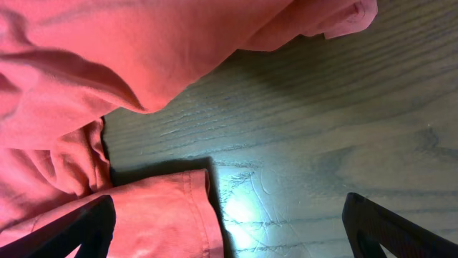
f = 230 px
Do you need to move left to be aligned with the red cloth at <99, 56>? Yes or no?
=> Yes
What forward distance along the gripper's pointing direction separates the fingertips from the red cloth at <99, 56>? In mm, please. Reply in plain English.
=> Only counting the approach direction, the red cloth at <99, 56> is forward of the fingertip plane by 121 millimeters.
